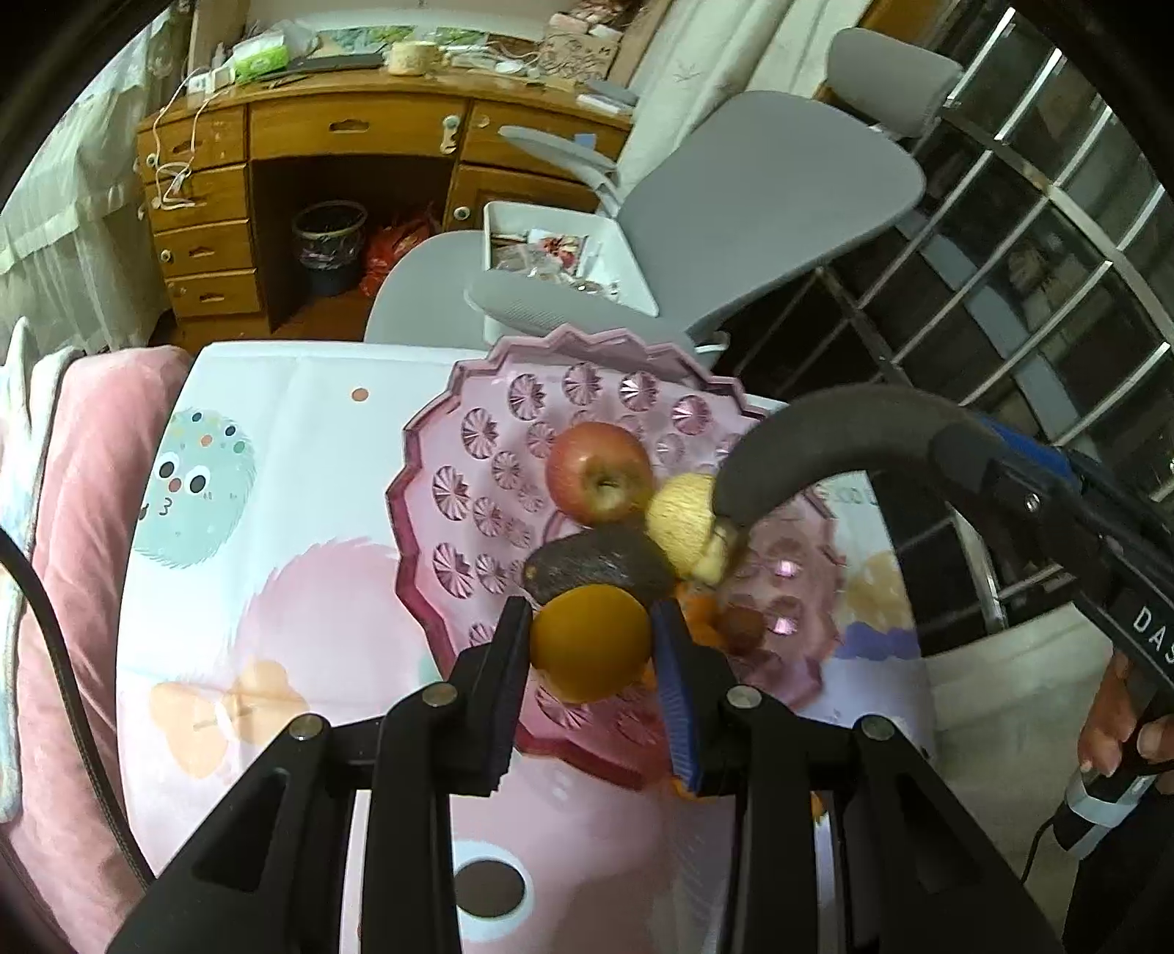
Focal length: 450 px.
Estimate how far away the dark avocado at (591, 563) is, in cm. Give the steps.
True size ≈ 8.1 cm
Endpoints: (524, 562), (670, 565)
Apparent size = √((670 - 524)² + (565 - 562)²) = 146 px
Distance = focal length × true size / apparent size = 450 × 8.1 / 146 = 25.0 cm
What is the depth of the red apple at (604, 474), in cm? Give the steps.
True size ≈ 6.4 cm
Endpoints: (545, 473), (654, 475)
Apparent size = √((654 - 545)² + (475 - 473)²) = 109 px
Distance = focal length × true size / apparent size = 450 × 6.4 / 109 = 26.4 cm
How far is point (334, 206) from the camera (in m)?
1.02
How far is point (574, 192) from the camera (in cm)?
84.3
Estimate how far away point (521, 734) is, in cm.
16.4
